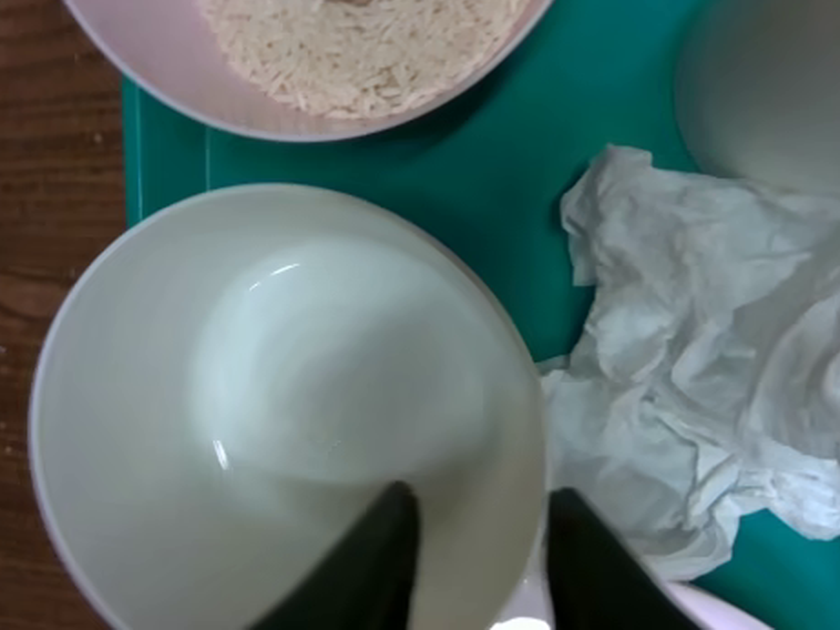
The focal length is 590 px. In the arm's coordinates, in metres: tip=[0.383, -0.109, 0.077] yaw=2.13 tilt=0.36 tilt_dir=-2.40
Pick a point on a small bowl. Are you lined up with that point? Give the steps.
Small bowl: at (286, 366)
Where the gripper would land: (494, 424)
Gap right in the picture: about -0.055 m
Gap up in the picture: about 0.010 m
Picture right, in the arm's axes = (cos(yaw), sin(yaw)) = (cos(2.13), sin(2.13)) = (-0.531, 0.848)
Picture up, in the arm's axes = (-sin(yaw), cos(yaw)) = (-0.848, -0.531)
Move = gap right * picture right + gap up * picture up = -0.055 * (-0.531, 0.848) + 0.010 * (-0.848, -0.531) = (0.021, -0.052) m
Target = tip + move = (0.383, -0.109) + (0.021, -0.052) = (0.404, -0.161) m
Distance to move = sqrt(0.021^2 + (-0.052)^2) = 0.056 m
Lined up (within 0.02 m)? 0.056 >= 0.02, so no
